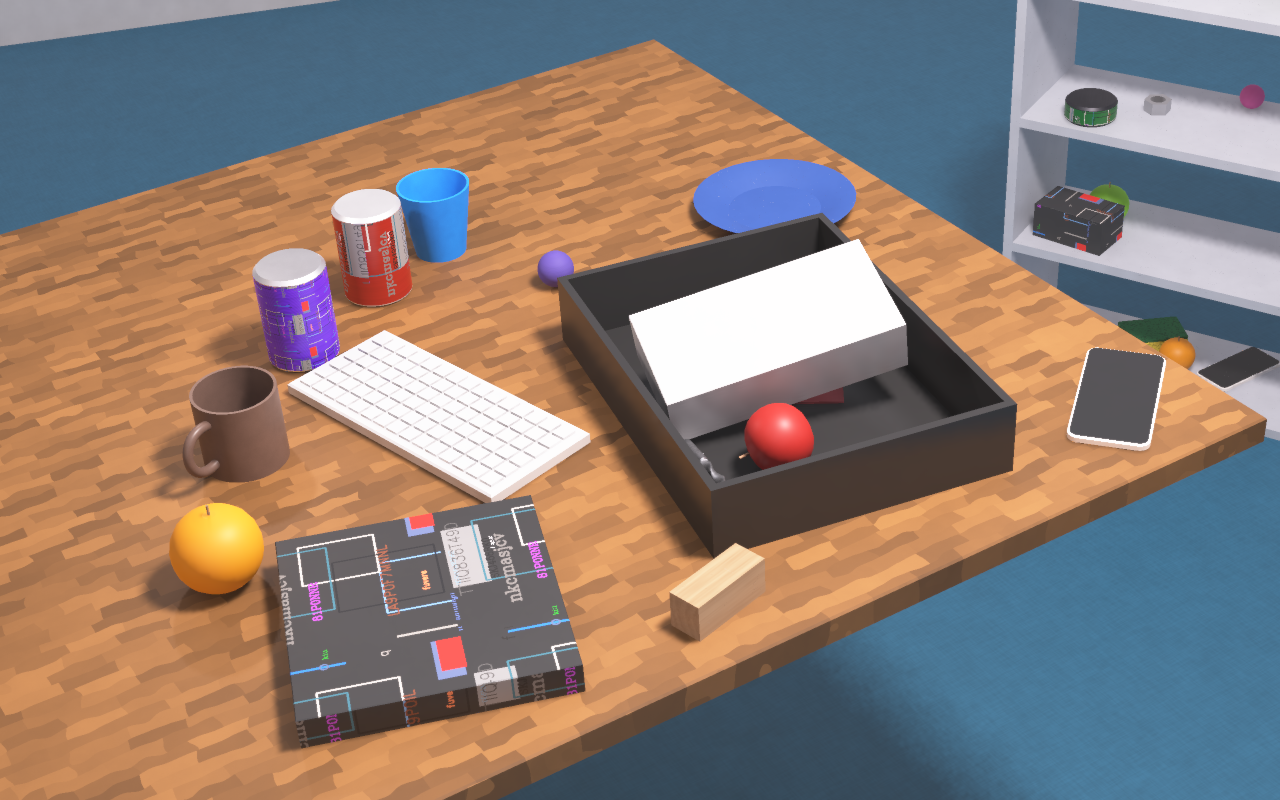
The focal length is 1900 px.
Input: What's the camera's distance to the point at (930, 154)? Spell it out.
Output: fourteen feet
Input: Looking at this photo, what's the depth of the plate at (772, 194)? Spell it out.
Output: seven feet
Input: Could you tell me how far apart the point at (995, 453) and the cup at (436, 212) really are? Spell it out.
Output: two feet
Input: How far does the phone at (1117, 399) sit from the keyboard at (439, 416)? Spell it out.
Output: two feet
